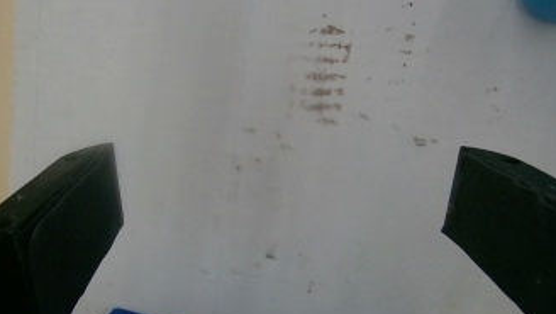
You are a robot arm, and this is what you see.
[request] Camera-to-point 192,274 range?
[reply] 31.1 centimetres
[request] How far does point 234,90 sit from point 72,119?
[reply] 14.5 centimetres
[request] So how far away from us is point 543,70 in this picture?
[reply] 26.4 centimetres
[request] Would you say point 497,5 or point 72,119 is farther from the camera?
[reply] point 72,119
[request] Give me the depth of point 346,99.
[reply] 27.8 centimetres
